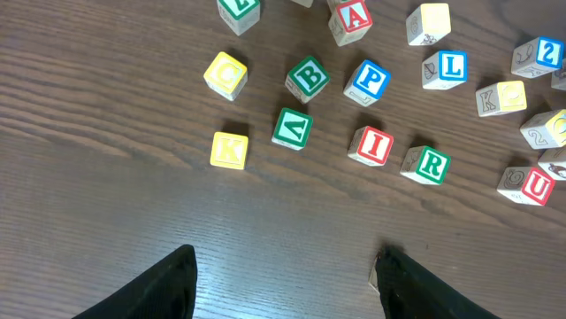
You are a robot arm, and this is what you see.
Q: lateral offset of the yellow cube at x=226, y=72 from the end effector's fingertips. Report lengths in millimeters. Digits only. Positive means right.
-53
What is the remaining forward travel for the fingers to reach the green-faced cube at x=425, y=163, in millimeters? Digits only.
176
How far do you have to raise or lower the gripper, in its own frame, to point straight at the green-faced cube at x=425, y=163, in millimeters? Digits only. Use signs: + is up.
-52
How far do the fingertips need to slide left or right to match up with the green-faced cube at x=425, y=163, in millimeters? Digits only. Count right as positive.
136
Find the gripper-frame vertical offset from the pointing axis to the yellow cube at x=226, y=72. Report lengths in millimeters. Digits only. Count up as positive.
29
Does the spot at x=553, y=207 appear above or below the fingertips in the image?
above
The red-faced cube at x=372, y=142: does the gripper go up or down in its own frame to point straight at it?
down
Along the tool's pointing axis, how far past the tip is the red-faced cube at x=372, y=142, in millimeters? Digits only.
181
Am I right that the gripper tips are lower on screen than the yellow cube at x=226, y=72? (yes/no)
yes
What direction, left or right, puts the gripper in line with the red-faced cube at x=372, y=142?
right
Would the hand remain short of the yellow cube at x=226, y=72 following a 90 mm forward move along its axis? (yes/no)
yes
